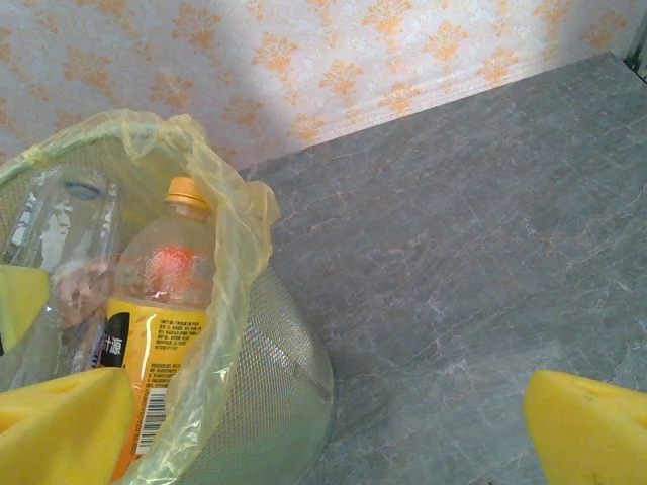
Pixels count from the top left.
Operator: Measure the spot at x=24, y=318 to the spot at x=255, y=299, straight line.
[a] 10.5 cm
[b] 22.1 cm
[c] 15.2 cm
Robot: [a]
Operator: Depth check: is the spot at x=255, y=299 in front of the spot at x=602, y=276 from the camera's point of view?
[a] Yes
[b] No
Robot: [a]
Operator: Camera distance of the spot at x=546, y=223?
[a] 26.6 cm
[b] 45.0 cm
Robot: [b]
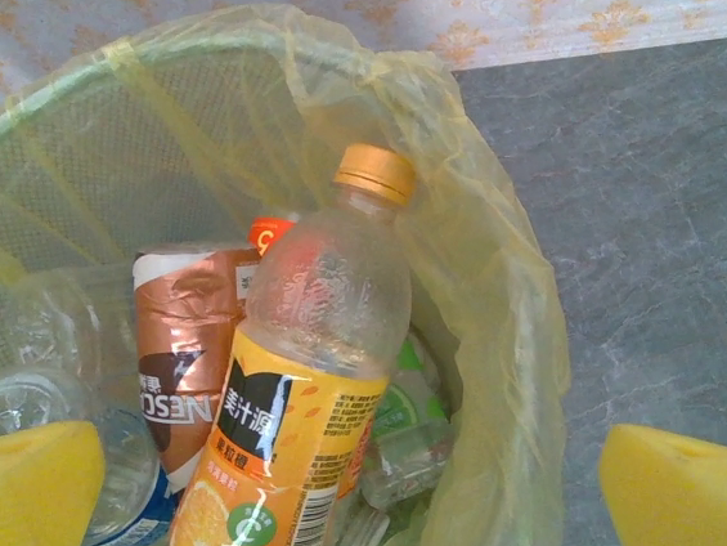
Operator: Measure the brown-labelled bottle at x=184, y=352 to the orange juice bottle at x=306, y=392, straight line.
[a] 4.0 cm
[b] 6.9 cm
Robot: [b]
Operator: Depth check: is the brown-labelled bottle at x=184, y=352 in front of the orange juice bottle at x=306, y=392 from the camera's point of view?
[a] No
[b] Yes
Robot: [a]
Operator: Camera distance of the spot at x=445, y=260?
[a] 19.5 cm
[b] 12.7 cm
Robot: [a]
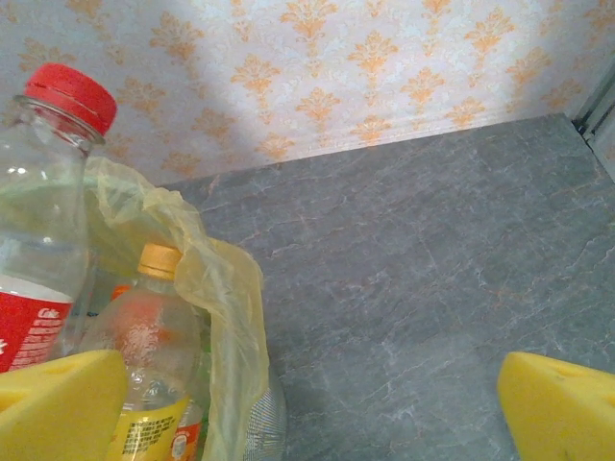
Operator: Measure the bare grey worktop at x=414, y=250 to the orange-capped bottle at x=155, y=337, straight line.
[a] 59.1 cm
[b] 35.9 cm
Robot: [b]
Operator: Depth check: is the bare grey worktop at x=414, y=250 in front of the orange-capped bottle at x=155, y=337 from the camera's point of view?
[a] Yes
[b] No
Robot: [b]
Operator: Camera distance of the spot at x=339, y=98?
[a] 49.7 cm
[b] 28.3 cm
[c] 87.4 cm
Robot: [a]
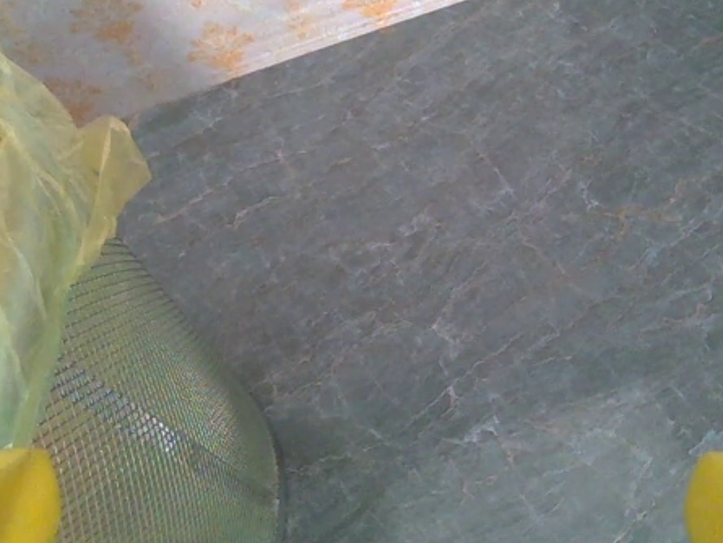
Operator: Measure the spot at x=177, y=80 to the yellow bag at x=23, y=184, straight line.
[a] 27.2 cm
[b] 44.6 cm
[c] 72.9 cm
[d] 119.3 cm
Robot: [b]
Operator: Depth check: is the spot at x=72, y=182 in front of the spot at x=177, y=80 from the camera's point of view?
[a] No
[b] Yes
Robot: [b]
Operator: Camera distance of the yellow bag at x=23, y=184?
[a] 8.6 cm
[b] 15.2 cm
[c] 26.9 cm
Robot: [b]
